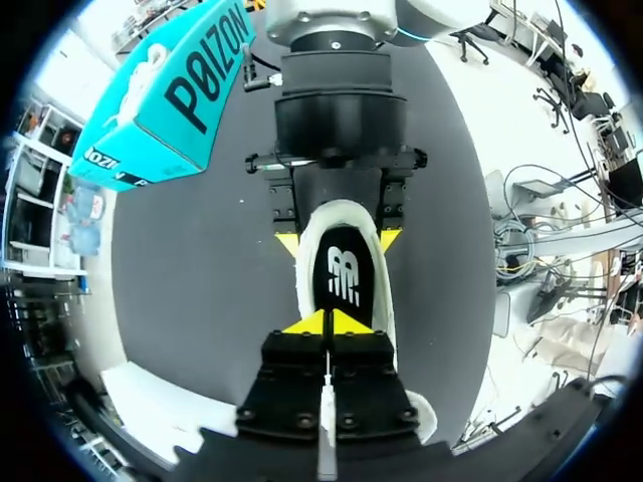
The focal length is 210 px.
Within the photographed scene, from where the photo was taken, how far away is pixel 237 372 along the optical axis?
0.234 metres

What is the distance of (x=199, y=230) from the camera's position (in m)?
0.260

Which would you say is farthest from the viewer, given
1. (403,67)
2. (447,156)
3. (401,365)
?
(403,67)

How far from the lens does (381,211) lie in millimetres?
184

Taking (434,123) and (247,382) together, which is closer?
(247,382)

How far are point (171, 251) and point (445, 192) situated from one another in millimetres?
405

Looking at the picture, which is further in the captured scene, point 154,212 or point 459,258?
point 154,212

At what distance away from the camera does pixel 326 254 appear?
205 mm

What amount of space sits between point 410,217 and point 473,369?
25.6 centimetres

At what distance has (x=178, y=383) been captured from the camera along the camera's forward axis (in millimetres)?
234

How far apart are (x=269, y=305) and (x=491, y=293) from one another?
30.7 centimetres

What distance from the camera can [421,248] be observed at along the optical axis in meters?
0.241

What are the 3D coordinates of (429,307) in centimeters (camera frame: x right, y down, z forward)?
(12.9, 8.9, 23.1)

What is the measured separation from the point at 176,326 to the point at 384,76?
1.254 feet

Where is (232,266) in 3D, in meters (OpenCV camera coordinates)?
(-0.119, 0.038, 0.252)

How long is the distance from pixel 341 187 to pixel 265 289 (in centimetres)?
15.6

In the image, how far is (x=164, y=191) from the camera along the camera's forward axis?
27.4cm

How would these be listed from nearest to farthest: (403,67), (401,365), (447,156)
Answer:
(401,365)
(447,156)
(403,67)

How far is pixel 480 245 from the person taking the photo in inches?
9.29

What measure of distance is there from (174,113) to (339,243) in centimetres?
25.5

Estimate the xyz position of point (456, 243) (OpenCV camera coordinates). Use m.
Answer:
(0.171, 0.009, 0.239)

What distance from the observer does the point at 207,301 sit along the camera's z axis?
24.8cm
